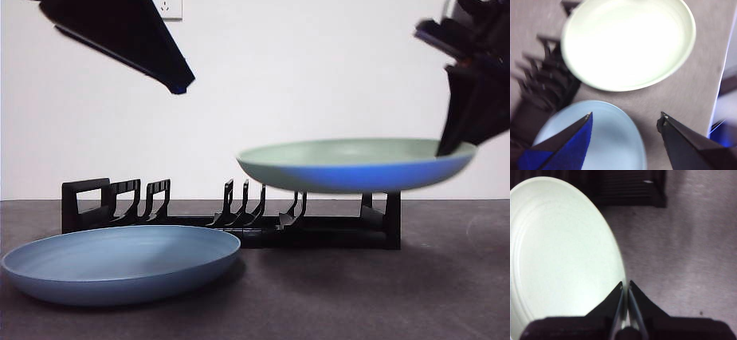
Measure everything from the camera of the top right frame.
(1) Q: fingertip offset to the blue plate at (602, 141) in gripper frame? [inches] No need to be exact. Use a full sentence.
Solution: Along the gripper's own axes, the blue plate at (602, 141) is offset from the fingertips by 2 in left, 5 in down and 5 in forward.
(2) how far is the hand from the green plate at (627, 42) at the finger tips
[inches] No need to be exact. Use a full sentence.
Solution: From the end effector fingertips to the green plate at (627, 42) it is 9 in.
